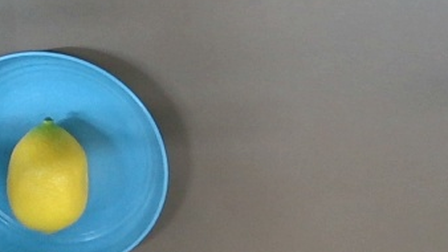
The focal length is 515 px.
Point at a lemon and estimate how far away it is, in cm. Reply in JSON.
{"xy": [49, 178], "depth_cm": 37.8}
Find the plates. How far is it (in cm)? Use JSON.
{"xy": [116, 220], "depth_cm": 43.8}
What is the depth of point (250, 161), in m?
0.439
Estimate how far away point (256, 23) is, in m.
0.408
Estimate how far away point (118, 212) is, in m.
0.437
